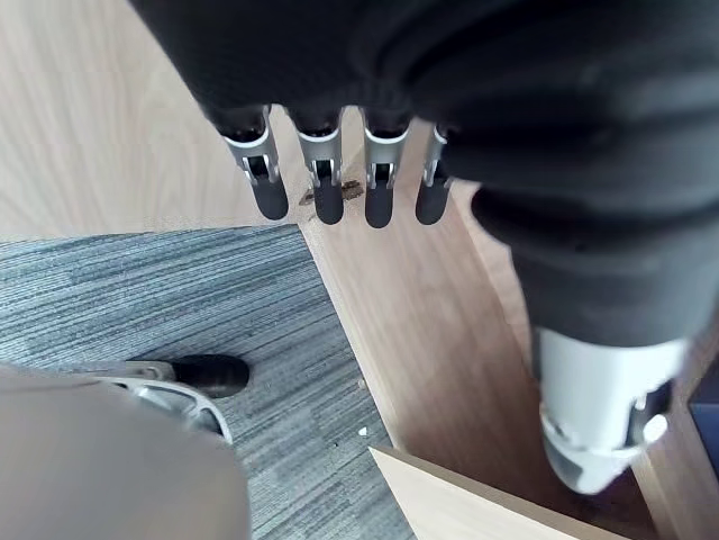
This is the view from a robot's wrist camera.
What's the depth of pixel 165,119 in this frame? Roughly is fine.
30 cm.
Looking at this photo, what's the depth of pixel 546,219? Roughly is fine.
5 cm.
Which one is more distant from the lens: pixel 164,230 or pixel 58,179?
Pixel 164,230.
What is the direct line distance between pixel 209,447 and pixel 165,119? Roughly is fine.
27 cm.
